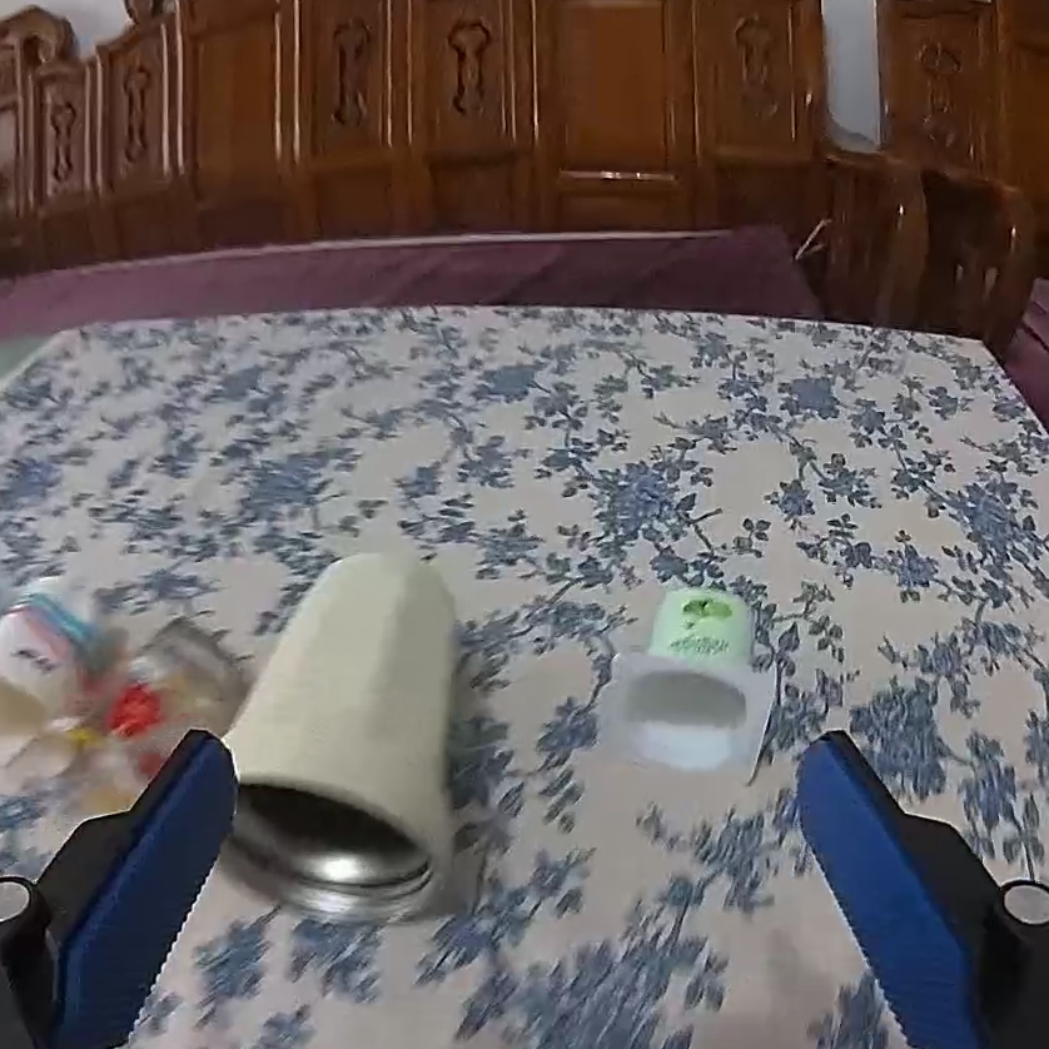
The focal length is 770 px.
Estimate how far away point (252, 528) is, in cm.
45.6
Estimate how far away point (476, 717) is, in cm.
33.9
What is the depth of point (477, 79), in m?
1.151
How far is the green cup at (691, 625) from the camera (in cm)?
31.9
